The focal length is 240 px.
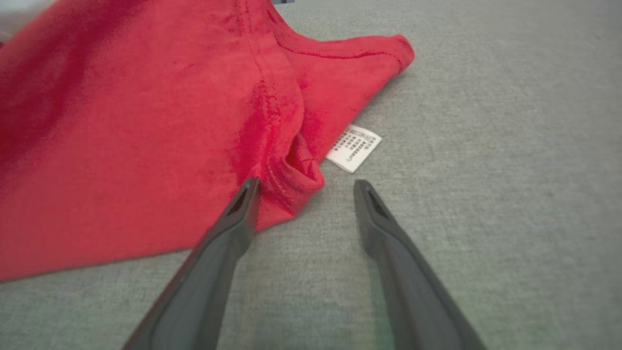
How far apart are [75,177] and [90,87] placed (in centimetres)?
4.3

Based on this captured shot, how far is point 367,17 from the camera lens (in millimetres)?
197

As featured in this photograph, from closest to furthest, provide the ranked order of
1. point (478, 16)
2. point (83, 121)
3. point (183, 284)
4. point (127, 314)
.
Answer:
point (183, 284) < point (127, 314) < point (83, 121) < point (478, 16)

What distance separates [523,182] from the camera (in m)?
0.100

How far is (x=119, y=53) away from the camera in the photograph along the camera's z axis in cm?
10.9

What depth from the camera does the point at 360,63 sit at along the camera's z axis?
0.439ft

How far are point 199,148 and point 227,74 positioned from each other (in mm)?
37

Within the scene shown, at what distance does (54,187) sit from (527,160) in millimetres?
217

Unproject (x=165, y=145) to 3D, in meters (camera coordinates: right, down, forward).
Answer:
(-0.065, -0.012, 0.106)

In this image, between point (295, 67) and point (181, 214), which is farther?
point (295, 67)

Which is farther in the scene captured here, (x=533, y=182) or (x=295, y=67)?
(x=295, y=67)

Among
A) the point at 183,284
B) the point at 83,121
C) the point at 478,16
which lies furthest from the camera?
the point at 478,16

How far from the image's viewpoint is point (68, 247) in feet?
0.320

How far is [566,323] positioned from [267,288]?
0.102 metres

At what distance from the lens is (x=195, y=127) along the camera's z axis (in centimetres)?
10.6

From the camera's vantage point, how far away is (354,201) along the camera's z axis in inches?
3.83

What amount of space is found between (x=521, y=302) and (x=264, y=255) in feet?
0.302

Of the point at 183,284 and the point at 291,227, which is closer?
the point at 183,284

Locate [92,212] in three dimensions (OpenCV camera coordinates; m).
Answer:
(-0.096, 0.018, 0.101)

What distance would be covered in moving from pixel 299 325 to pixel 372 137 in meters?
0.087

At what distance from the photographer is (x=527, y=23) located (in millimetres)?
174

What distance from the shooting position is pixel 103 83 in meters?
0.109

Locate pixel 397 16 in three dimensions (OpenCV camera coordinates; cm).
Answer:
(7.2, -12.9, 19.4)
